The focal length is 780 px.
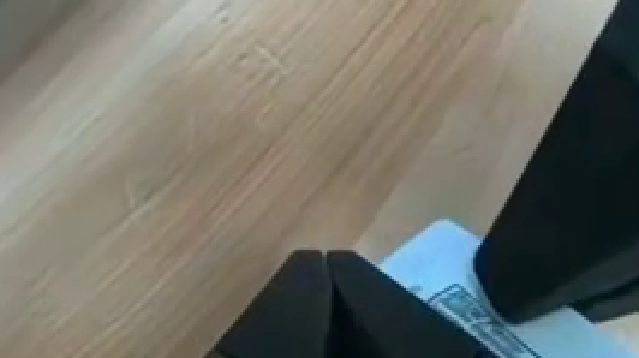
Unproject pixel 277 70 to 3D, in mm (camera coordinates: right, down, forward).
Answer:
(-7, -17, 124)

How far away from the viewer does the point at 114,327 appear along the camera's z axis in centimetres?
10.4

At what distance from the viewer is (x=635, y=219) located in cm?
10.0

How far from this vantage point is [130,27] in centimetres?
11.7

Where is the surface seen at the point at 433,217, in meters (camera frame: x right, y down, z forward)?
(0.018, 0.006, 0.128)

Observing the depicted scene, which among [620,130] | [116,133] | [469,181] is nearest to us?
[620,130]

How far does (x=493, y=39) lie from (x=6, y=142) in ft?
0.28

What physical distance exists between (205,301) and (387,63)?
2.01 inches

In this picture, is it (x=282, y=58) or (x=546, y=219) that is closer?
(x=546, y=219)

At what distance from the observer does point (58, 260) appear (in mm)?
104

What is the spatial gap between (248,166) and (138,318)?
1.10 inches

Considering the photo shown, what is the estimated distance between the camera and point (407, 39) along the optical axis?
135 mm

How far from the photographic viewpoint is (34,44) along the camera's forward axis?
111 mm

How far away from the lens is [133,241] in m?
0.11

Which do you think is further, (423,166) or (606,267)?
(423,166)

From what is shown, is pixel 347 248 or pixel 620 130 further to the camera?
pixel 347 248

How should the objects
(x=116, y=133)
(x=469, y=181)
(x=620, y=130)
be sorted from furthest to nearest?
(x=469, y=181), (x=116, y=133), (x=620, y=130)

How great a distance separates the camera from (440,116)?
13.3 centimetres

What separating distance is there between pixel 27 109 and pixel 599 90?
0.07 m

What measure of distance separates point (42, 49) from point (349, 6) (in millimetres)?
52

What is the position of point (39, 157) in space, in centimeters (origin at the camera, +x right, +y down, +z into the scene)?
(-3.9, -0.3, 10.6)

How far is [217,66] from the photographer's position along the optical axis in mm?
120
